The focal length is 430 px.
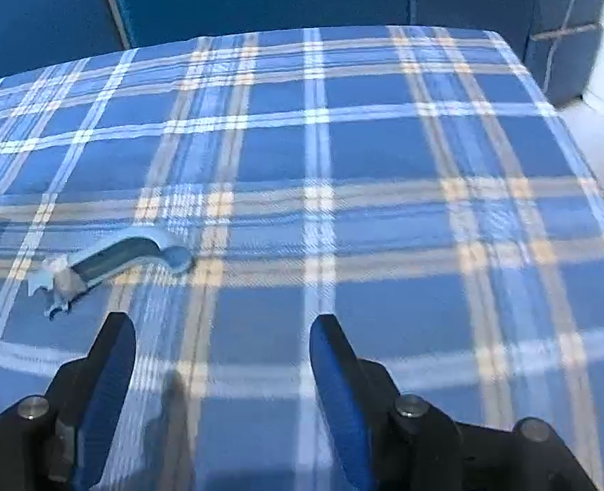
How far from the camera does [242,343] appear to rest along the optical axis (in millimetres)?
163

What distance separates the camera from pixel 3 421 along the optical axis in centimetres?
6.4

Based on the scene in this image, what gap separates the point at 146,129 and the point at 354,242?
150mm

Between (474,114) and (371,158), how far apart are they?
0.257 feet

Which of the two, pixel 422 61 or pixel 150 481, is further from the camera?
pixel 422 61

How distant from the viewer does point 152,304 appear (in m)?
0.17

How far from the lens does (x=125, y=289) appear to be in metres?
0.18

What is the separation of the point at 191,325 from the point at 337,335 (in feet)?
0.26

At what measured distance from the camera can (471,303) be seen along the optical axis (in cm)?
16.7

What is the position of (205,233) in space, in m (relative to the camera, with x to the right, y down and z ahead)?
(-0.045, -0.005, 0.197)

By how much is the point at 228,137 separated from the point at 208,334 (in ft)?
0.39

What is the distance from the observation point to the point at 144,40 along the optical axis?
0.50 meters

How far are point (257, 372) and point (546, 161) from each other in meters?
0.19

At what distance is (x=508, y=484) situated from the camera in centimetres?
6.8

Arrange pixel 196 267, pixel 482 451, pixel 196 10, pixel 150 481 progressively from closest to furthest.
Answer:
1. pixel 482 451
2. pixel 150 481
3. pixel 196 267
4. pixel 196 10

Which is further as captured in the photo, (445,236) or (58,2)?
(58,2)

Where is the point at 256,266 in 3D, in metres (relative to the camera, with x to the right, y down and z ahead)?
(-0.019, 0.009, 0.185)

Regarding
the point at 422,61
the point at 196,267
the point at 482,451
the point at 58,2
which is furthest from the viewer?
the point at 58,2

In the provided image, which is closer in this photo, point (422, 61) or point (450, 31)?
point (422, 61)

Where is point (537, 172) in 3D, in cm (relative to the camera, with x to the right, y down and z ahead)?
(12.9, -3.6, 20.7)

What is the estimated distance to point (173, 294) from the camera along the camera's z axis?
178 millimetres

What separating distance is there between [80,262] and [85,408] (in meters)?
0.11

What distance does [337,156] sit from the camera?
22.3 cm
